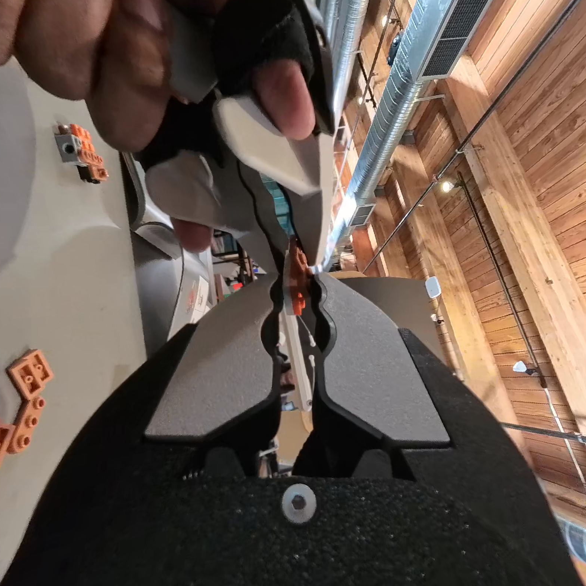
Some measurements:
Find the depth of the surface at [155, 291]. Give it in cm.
31.9 cm
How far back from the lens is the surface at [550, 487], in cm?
300.2 cm
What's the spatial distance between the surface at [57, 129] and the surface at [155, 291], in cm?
16.1 cm
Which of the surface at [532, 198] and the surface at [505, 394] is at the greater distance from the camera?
the surface at [505, 394]
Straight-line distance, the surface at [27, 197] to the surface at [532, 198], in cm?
342.6 cm
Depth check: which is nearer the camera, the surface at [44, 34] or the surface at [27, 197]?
the surface at [44, 34]
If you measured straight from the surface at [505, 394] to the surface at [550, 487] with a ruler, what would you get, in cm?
93.2 cm
